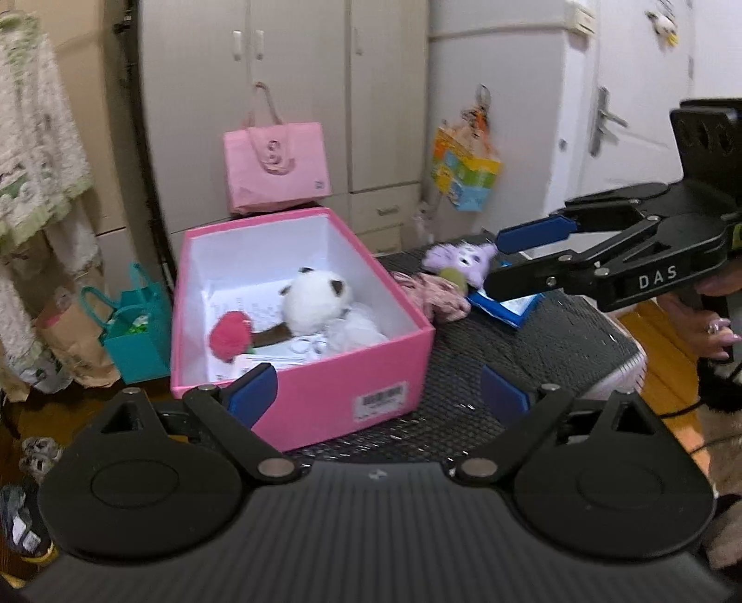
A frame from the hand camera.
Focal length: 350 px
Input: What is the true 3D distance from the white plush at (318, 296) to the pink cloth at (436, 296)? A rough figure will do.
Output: 14 cm
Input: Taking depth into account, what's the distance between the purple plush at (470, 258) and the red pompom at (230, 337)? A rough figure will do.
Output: 36 cm
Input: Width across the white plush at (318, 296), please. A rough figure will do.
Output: 8 cm
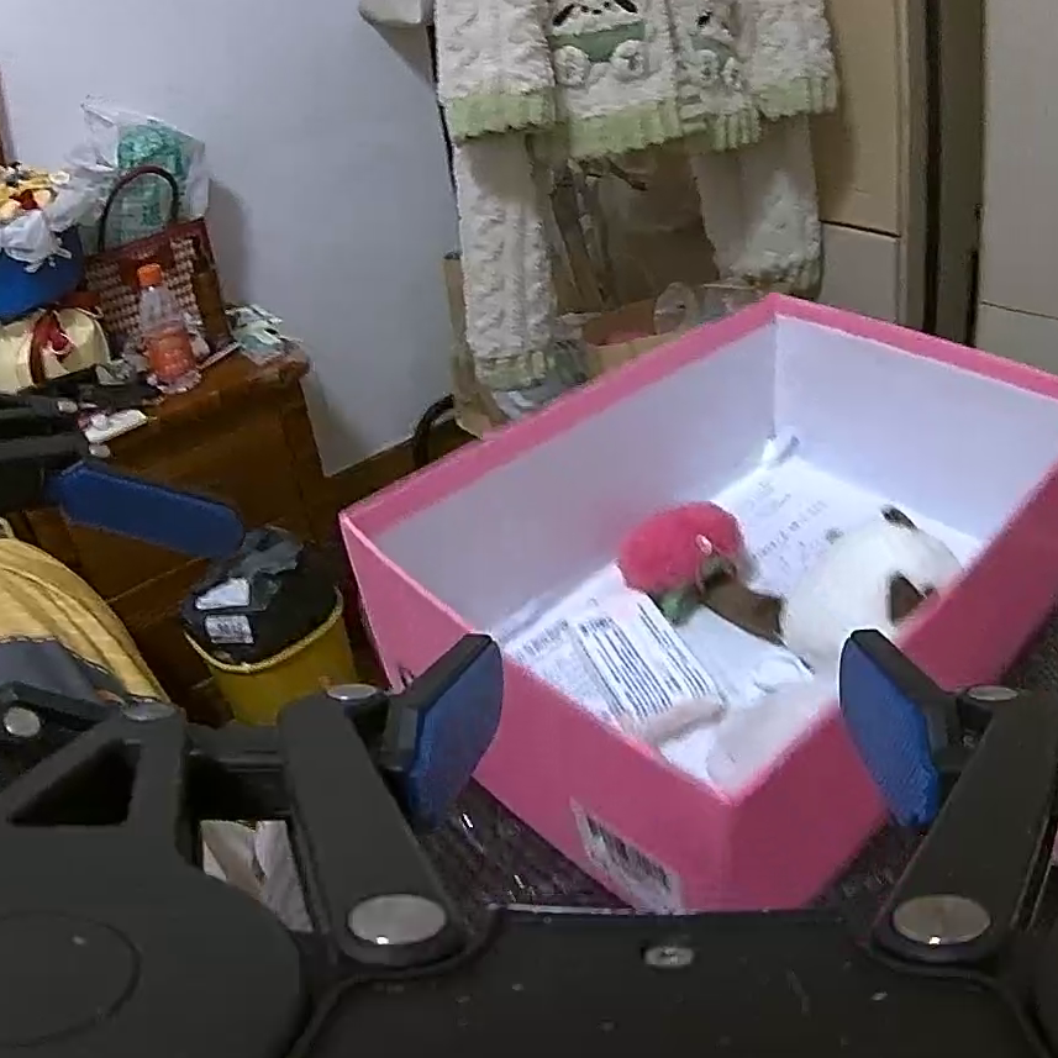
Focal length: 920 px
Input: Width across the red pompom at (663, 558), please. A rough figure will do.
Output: 4 cm
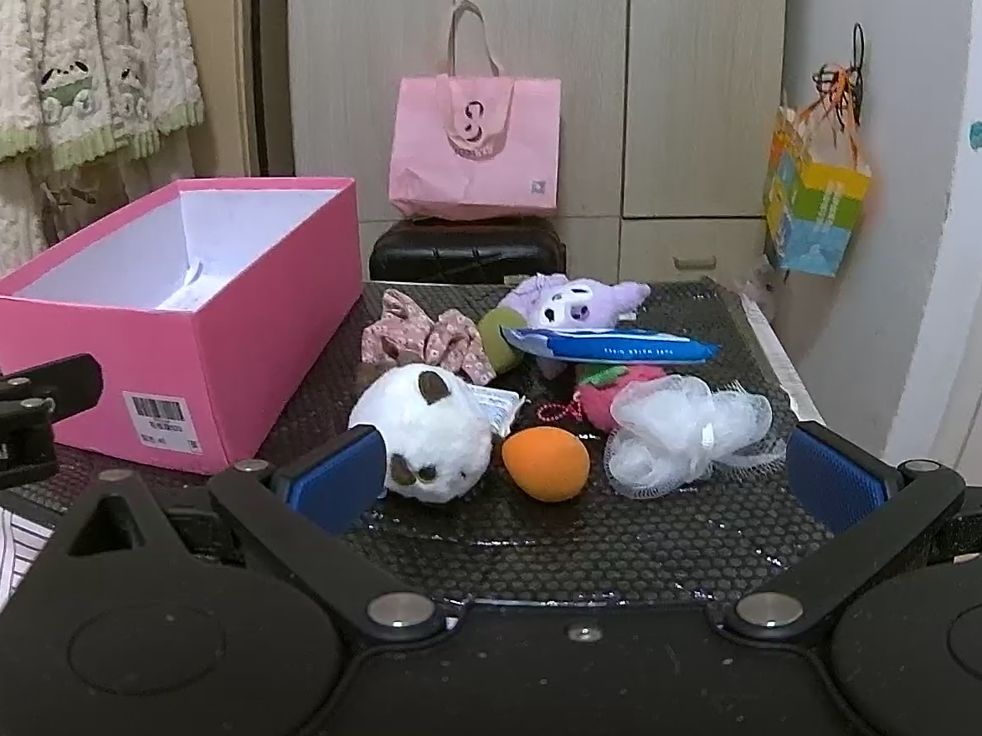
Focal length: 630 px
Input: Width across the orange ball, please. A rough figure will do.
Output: 4 cm
